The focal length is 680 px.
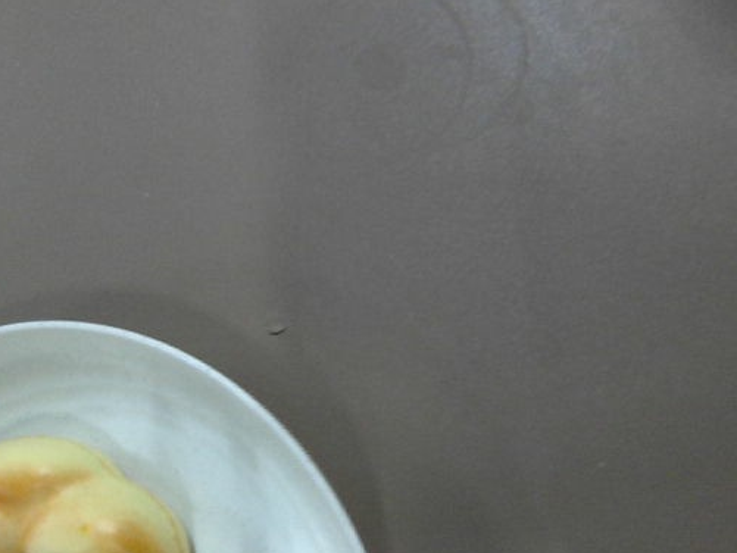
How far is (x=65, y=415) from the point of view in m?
0.20

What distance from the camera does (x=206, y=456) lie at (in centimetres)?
18.9

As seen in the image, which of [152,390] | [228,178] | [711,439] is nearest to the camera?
[711,439]

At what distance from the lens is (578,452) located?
0.18 meters

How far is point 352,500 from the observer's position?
0.623 ft

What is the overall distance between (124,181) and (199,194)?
28 mm

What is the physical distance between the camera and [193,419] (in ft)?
0.62

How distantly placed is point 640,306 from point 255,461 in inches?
4.36

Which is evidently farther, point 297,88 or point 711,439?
point 297,88

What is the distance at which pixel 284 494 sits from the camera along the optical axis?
0.18m

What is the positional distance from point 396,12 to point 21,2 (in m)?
0.14

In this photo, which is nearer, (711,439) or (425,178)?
(711,439)

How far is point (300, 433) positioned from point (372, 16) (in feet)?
0.42

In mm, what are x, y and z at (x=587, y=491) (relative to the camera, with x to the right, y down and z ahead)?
(57, 56, 176)

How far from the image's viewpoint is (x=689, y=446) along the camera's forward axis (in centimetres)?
17.2

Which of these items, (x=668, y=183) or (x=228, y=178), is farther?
(x=228, y=178)

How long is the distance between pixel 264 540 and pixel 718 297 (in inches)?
5.34

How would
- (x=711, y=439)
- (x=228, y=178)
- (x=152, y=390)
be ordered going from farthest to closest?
(x=228, y=178), (x=152, y=390), (x=711, y=439)

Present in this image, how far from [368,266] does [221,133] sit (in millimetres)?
66

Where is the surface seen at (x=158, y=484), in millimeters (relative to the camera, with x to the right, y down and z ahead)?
(-59, 59, 191)

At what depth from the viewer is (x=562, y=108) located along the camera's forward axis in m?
0.19

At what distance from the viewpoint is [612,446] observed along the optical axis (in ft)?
0.58

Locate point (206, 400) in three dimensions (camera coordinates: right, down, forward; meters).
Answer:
(-0.044, 0.034, 0.186)
